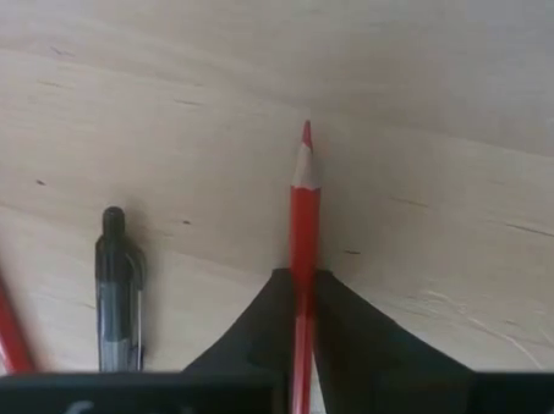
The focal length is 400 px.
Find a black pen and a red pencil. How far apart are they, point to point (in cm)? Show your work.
Black pen: pixel (118, 287), depth ≈ 11.6 cm
Red pencil: pixel (302, 208), depth ≈ 10.3 cm
Difference across the image ≈ 5.7 cm
Depth difference = 11.6 − 10.3 = 1.3 cm
Total distance = √(difference across the image² + depth difference²) = √(5.7² + 1.3²) = 5.8 cm
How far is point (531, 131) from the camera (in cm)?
8.9
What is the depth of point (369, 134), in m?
0.096
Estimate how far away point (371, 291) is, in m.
0.108
